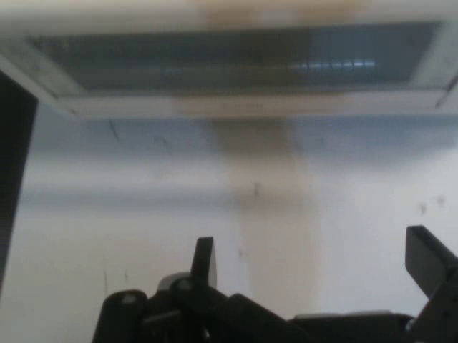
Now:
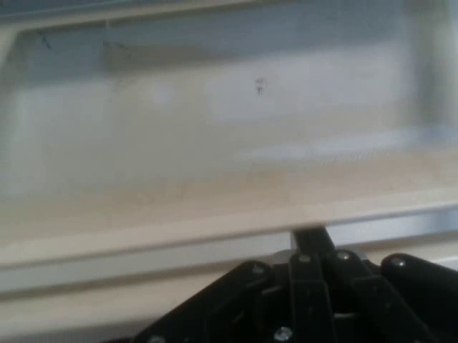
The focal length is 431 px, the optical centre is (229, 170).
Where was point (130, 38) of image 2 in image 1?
[171, 139]
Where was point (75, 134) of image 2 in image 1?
[125, 208]
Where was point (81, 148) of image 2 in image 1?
[128, 218]
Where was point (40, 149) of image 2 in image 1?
[102, 215]
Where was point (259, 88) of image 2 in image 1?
[255, 192]
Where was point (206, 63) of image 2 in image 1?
[221, 167]
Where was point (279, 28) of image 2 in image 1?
[278, 146]
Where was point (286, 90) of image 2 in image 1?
[274, 197]
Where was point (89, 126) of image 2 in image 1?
[135, 203]
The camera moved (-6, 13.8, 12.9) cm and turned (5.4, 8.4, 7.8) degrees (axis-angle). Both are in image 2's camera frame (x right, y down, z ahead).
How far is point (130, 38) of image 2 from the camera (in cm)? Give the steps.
Match in image 1: (171, 139)
Lens distortion: small
With the camera's turn undone = (171, 139) rotated by (-5.4, -8.4, -7.8) degrees = (104, 192)
Disparity in y = 192 - 38 = 154 px
Pixels from centre = 192 - 170 = 22 px
Depth = (focal length * move down - pixels from centre * move ahead) / disparity = (431 * 13.8 - 22 * 12.9) / 154 = (5947.8 - 283.8) / 154 = 5664 / 154 = 36.8 cm
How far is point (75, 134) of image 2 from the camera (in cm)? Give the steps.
Match in image 1: (125, 208)
Lens distortion: small
With the camera's turn undone = (125, 208) rotated by (-5.4, -8.4, -7.8) degrees = (63, 271)
Disparity in y = 271 - 134 = 137 px
Pixels from centre = 271 - 170 = 101 px
Depth = (focal length * move down - pixels from centre * move ahead) / disparity = (431 * 13.8 - 101 * 12.9) / 137 = (5947.8 - 1302.9) / 137 = 4644.9 / 137 = 33.9 cm
